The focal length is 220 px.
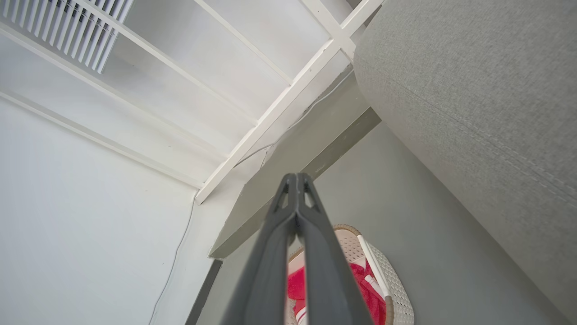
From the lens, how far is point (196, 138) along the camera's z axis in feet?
2.70

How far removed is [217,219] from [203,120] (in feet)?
1.50

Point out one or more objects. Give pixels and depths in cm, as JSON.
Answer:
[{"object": "laundry basket", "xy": [397, 298], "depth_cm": 34.7}]

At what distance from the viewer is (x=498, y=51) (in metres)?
0.17

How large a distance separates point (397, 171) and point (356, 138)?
0.637 feet

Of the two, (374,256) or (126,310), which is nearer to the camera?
(374,256)

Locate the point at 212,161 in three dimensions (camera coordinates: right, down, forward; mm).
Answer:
(-349, -3, 1022)

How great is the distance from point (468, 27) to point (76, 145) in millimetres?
1069

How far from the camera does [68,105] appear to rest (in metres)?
0.74

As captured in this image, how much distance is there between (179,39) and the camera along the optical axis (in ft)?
2.73

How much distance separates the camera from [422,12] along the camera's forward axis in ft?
0.86

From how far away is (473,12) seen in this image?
0.20 meters

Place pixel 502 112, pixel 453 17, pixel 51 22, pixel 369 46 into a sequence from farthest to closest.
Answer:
pixel 51 22
pixel 369 46
pixel 453 17
pixel 502 112

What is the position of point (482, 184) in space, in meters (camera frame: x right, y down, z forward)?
(0.164, 0.019, 0.181)

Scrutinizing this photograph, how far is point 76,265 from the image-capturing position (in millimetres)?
733

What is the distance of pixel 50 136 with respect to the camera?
2.344ft

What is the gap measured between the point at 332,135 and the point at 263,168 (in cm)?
41.3

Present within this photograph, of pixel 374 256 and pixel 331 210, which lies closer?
pixel 374 256
